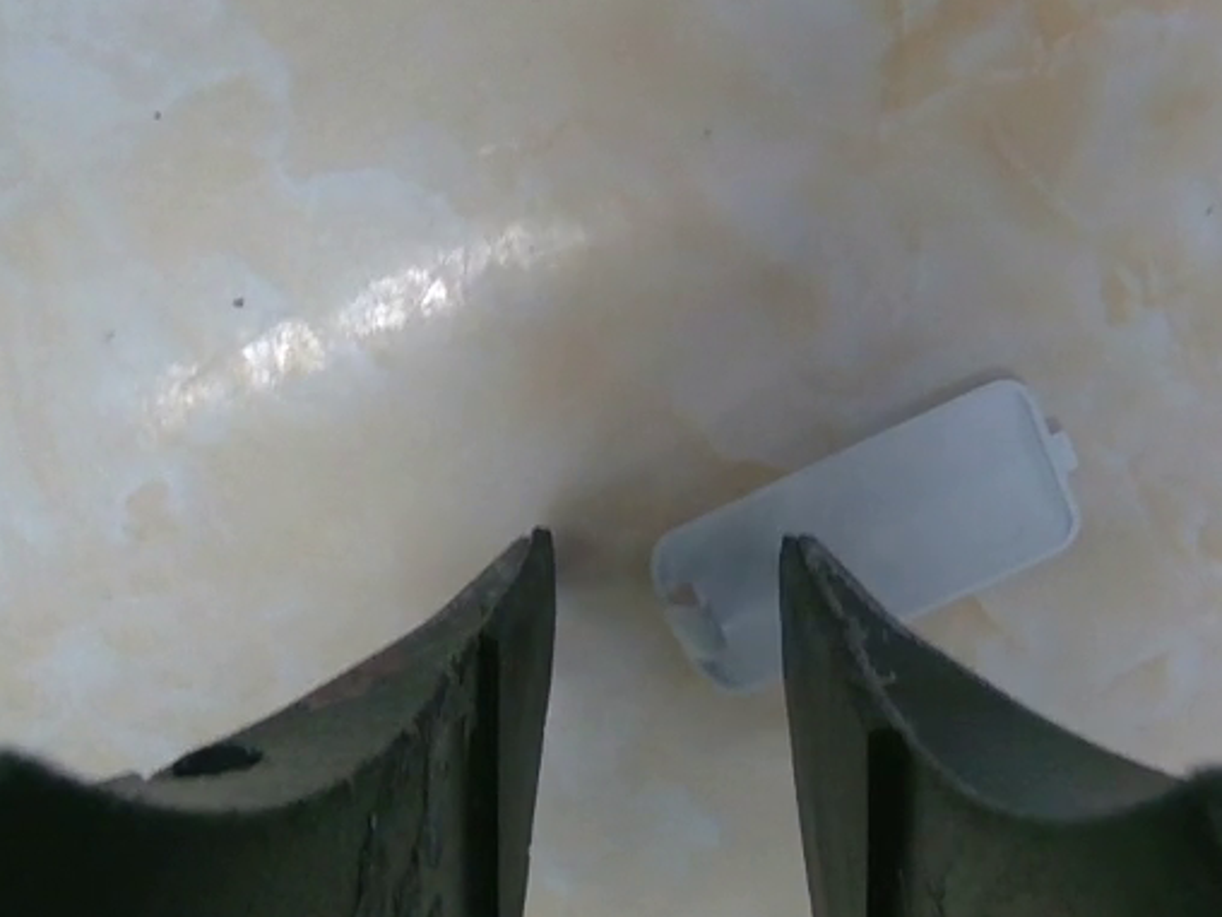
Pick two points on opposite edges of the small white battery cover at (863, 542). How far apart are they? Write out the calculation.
Physical size ~ 6.5 cm
Edges: (673, 632), (1071, 445)
Apparent size = sqrt((1071 - 673)**2 + (632 - 445)**2) = 440 px
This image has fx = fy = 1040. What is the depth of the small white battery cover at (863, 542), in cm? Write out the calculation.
Depth = focal length * physical size / apparent size = 1040 * 6.5 / 440 = 15.4 cm
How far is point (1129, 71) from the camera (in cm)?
14.2
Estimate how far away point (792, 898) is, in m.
0.166
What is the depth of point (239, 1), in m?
0.135
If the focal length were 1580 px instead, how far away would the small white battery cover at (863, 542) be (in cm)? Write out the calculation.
Depth = focal length * physical size / apparent size = 1580 * 6.5 / 440 = 23.3 cm
